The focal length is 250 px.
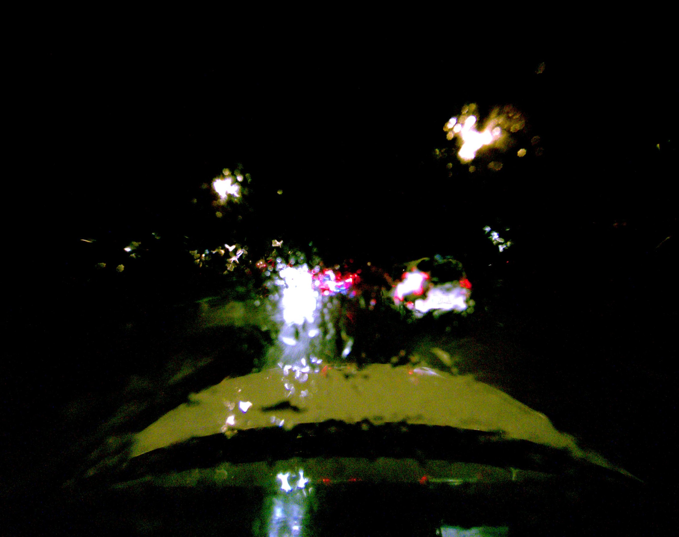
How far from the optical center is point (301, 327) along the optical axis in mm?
7446

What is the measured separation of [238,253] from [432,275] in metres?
27.6

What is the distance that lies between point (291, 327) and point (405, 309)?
129 inches

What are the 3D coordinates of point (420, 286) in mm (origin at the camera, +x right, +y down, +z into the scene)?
(1919, 472, 6364)

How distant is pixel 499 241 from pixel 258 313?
218 ft

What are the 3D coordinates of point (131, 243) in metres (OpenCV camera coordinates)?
(-10.60, -1.14, 12.66)

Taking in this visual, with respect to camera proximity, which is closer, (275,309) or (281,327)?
(281,327)

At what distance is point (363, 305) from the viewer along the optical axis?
1262cm

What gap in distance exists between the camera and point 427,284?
6.32 meters

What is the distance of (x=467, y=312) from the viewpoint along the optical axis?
5.72 meters

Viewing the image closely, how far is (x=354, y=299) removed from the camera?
12.6 metres

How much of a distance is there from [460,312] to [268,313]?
7.63m

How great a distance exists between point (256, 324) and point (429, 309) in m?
5.30

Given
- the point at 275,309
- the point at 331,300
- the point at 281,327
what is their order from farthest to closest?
the point at 331,300, the point at 275,309, the point at 281,327

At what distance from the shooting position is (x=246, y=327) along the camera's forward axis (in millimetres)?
6265

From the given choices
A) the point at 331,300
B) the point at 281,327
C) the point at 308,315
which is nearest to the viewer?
the point at 281,327

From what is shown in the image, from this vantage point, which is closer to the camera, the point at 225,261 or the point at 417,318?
the point at 417,318

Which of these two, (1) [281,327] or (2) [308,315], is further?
(2) [308,315]

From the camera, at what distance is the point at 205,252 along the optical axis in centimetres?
1857

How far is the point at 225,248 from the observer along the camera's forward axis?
96.0 ft

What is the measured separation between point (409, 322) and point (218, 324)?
6094mm

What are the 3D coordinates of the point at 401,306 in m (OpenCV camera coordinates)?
(1.66, 1.14, 7.40)

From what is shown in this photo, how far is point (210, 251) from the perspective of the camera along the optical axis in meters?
19.3
